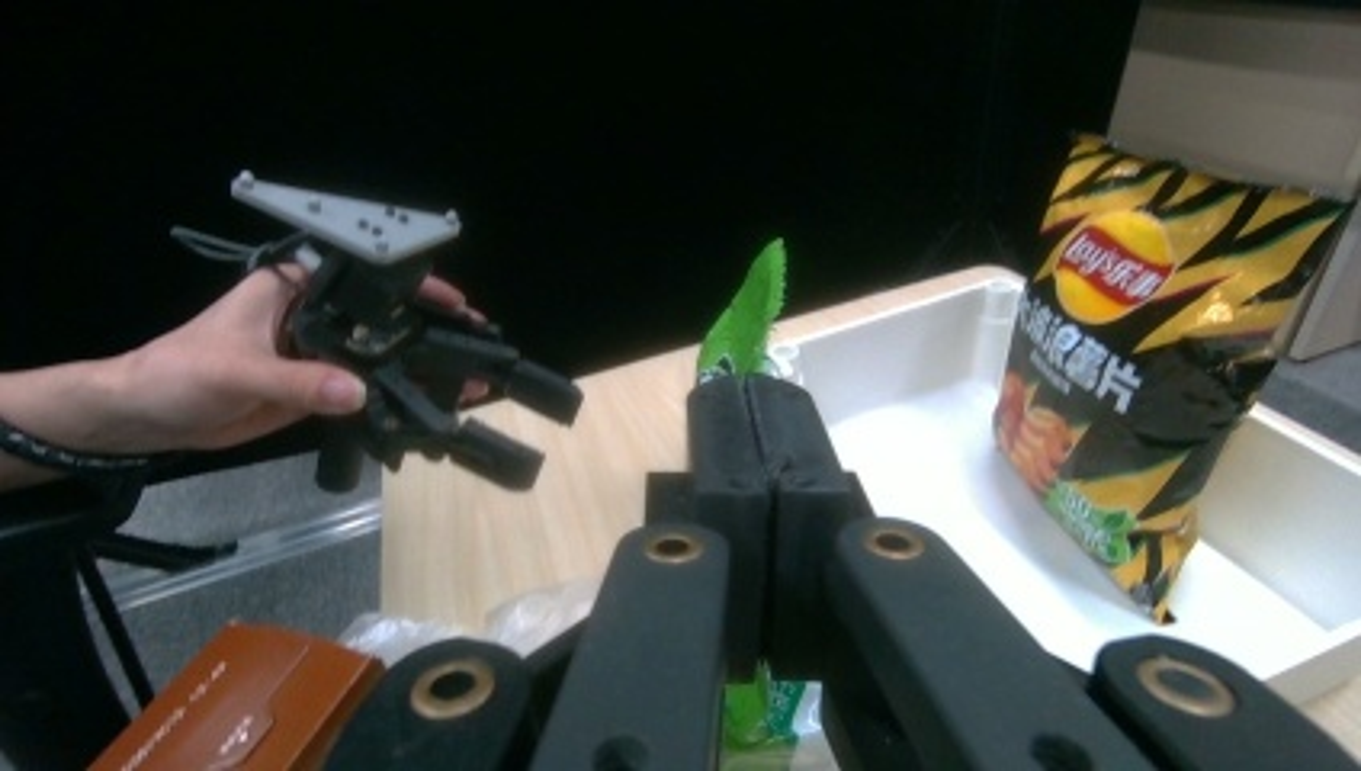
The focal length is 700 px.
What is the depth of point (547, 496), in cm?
48.8
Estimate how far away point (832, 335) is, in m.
0.472
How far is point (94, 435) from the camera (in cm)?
34.2
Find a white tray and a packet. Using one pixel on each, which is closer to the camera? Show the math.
White tray: pixel (900, 371), depth ≈ 50.7 cm
Packet: pixel (1182, 252), depth ≈ 31.5 cm
Comparison: 31.5 < 50.7
Closer to the camera: packet
